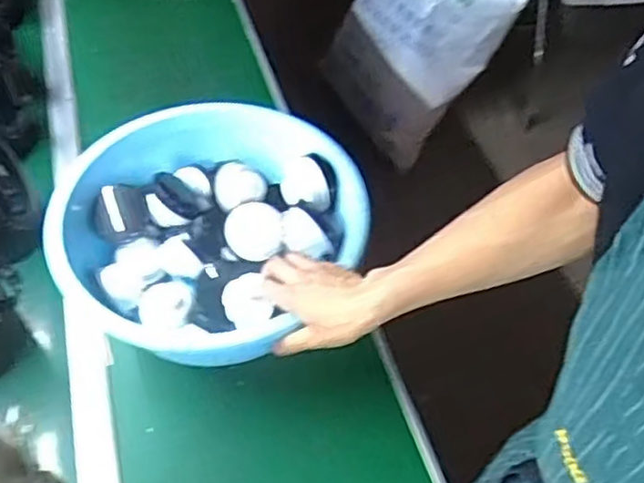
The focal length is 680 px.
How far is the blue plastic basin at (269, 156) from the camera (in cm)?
85.3
